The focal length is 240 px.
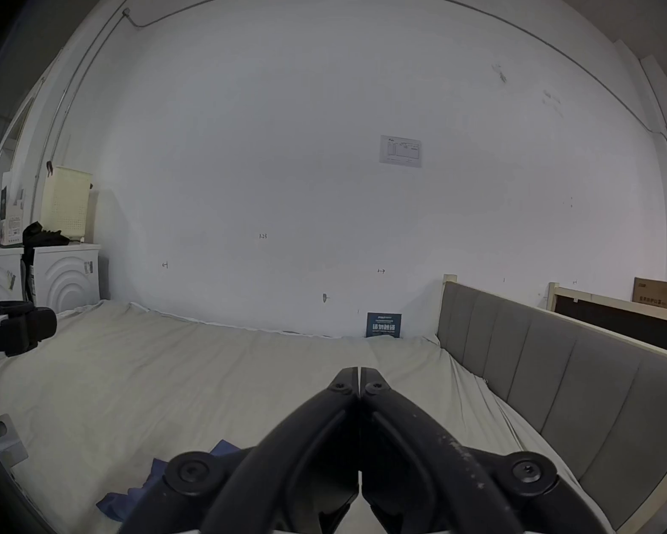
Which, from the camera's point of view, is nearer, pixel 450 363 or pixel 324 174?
pixel 450 363

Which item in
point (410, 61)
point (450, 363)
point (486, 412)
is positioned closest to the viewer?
point (486, 412)

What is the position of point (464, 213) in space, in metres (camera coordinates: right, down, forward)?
(0.701, -0.290, 1.157)

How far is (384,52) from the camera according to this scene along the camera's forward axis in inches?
43.13

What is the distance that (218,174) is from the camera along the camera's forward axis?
1.200 metres

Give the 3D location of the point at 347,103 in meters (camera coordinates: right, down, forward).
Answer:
(0.053, -0.903, 1.139)

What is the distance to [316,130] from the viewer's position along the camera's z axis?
3.807 feet

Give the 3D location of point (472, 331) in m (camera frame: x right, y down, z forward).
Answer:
(0.492, 0.237, 0.747)

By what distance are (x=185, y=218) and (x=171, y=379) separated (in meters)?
0.952

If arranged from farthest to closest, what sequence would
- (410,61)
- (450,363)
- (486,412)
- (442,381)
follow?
(410,61)
(450,363)
(442,381)
(486,412)

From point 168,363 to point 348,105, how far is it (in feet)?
4.742

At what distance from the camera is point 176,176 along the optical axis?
1211 millimetres

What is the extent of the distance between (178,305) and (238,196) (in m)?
0.735

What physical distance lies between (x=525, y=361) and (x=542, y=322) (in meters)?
0.113

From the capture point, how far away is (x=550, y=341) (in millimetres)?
373

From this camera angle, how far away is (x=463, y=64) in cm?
107.2

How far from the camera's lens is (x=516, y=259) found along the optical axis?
115.7cm

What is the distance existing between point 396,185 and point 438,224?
302mm

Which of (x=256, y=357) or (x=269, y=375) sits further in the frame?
(x=256, y=357)

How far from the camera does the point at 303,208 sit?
119.5cm

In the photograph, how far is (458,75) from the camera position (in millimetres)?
1084

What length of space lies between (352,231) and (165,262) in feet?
3.686

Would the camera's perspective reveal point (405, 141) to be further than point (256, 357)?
Yes
